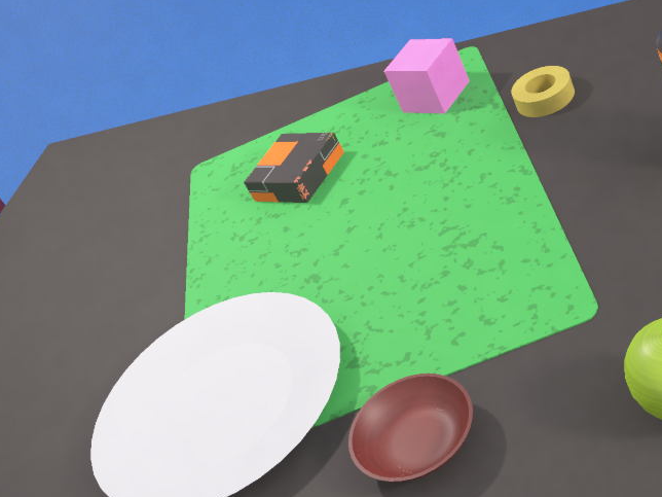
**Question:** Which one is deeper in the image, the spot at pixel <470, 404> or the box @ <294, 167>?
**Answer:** That would be the box @ <294, 167>.

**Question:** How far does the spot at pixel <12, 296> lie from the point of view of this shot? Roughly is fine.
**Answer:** About 119 cm.

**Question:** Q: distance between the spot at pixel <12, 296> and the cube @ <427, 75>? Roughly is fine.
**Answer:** Around 54 cm, point to point.

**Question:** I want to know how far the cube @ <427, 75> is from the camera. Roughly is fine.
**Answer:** It's roughly 106 cm from the lens.

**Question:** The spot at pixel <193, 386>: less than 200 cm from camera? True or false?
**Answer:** True.

